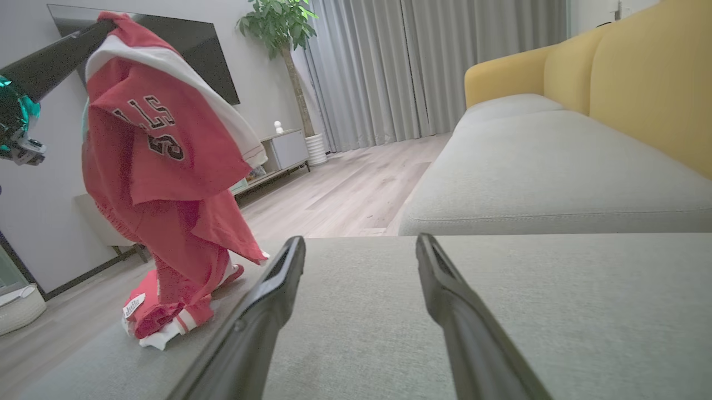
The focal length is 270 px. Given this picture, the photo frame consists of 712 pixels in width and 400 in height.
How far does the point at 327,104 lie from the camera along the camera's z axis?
385.9 centimetres

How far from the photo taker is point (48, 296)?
1.56 meters

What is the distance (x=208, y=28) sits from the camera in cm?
239.2

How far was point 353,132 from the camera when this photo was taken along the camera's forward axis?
12.799ft

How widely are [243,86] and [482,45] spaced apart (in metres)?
2.56

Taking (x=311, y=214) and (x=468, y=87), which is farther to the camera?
(x=468, y=87)

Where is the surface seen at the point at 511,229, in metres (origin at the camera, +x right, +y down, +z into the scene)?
(0.280, 0.012, 0.494)

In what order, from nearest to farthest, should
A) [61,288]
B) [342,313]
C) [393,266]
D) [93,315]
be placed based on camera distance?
1. [342,313]
2. [393,266]
3. [93,315]
4. [61,288]

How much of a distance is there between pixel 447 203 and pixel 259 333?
1.823 ft

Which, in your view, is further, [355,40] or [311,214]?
[355,40]

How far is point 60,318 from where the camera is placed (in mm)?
1325

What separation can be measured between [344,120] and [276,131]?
3.952 feet

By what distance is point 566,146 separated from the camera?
2.233ft

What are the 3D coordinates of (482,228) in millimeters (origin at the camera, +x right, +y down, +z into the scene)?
(238, 9, 518)

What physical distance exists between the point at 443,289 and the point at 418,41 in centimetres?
374.0

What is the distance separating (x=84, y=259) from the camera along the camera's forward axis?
67.34 inches

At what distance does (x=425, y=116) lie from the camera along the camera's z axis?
3441 mm
